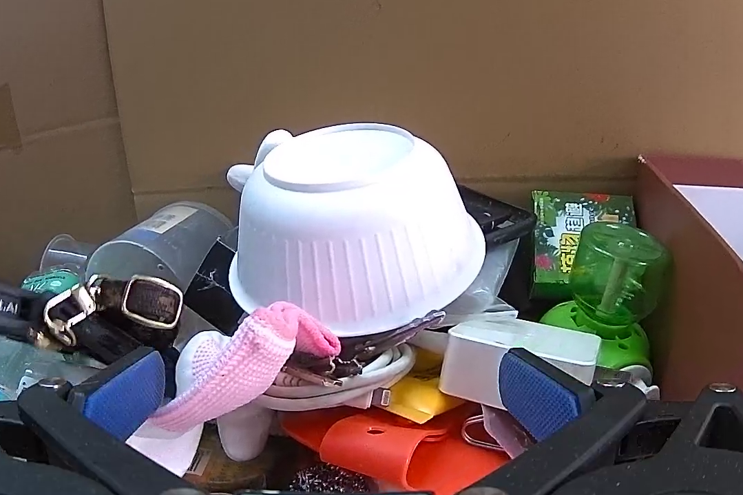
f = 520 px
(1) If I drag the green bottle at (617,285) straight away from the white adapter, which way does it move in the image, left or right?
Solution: right
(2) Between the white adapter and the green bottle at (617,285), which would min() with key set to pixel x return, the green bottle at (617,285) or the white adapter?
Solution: the white adapter
